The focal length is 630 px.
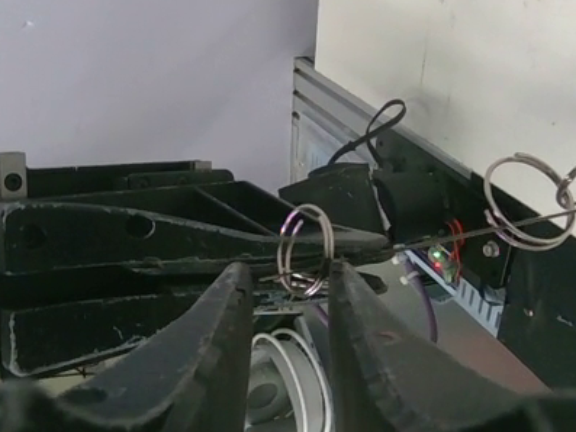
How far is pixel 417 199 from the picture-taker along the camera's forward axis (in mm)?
533

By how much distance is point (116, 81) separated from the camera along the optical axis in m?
0.713

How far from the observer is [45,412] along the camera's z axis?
0.033 m

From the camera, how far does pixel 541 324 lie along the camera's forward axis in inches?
18.61

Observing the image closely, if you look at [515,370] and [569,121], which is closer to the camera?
[569,121]

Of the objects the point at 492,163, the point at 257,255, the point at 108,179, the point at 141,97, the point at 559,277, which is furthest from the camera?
the point at 141,97

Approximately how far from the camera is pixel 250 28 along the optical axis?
2.471 feet

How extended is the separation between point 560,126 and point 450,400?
1.314 feet

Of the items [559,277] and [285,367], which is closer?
[559,277]

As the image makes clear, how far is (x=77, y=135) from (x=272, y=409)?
499mm

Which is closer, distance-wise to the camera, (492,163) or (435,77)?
(492,163)

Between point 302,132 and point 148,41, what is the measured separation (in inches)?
8.76

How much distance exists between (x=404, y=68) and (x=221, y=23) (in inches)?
10.20

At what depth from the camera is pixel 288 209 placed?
0.244 meters

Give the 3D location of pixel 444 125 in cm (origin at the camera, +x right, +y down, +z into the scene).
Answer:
(13.6, -7.9, 53.8)

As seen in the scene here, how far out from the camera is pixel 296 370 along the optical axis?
827 millimetres

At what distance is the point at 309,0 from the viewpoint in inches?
30.29

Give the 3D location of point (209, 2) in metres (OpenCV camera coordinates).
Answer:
(-0.090, -0.247, 0.715)

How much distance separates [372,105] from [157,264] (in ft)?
1.533

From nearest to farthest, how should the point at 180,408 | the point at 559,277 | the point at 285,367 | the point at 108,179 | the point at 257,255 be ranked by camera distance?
1. the point at 180,408
2. the point at 257,255
3. the point at 108,179
4. the point at 559,277
5. the point at 285,367

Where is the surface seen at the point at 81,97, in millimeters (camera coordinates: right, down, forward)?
(-232, -134, 704)

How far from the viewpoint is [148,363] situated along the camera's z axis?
0.281ft

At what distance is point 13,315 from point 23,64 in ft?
1.752
